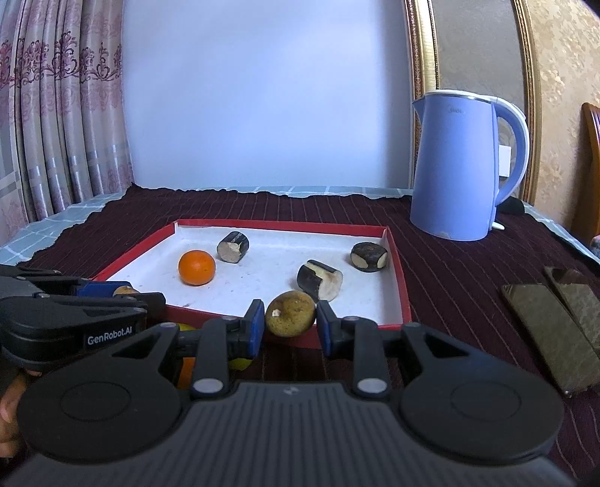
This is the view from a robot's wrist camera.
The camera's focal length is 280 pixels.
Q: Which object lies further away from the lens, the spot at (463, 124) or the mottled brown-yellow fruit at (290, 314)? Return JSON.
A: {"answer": "spot at (463, 124)"}
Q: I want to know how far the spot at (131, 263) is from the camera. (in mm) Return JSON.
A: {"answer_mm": 321}
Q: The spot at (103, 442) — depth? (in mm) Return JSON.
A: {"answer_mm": 32}
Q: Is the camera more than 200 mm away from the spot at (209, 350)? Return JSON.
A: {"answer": false}
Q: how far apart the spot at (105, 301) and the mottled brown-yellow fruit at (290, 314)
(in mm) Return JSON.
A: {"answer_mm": 102}
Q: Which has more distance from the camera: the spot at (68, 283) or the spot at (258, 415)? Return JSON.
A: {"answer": "spot at (68, 283)"}
